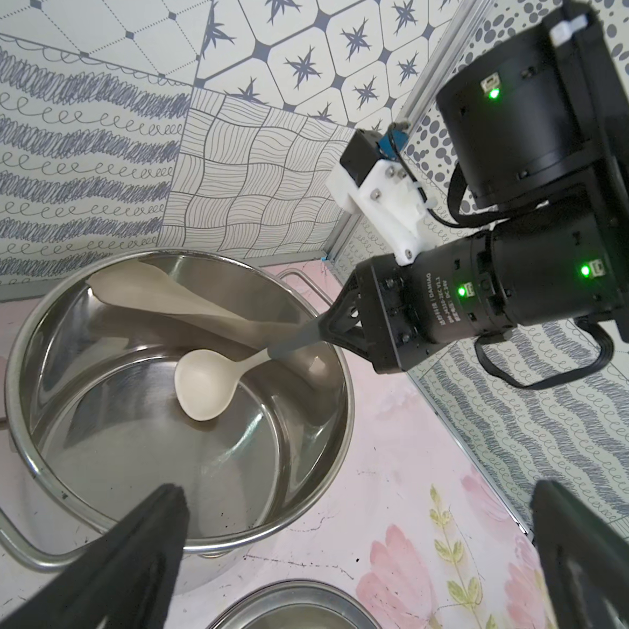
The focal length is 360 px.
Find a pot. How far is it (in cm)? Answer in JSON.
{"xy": [105, 437], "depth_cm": 37.4}
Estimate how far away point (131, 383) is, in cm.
41.7
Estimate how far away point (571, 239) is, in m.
0.162
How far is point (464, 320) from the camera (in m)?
0.203
